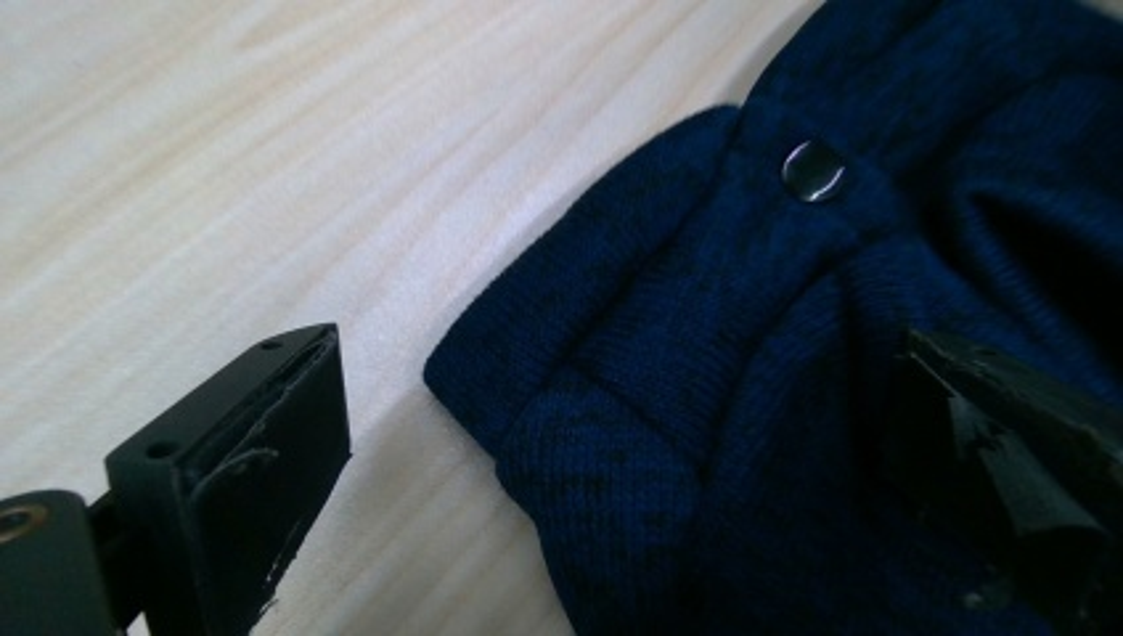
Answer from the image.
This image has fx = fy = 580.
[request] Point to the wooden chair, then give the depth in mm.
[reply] No wooden chair in view
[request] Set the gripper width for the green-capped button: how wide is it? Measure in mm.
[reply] No green-capped button in this image
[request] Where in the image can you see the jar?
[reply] Jar not found
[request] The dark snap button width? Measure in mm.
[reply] 11 mm
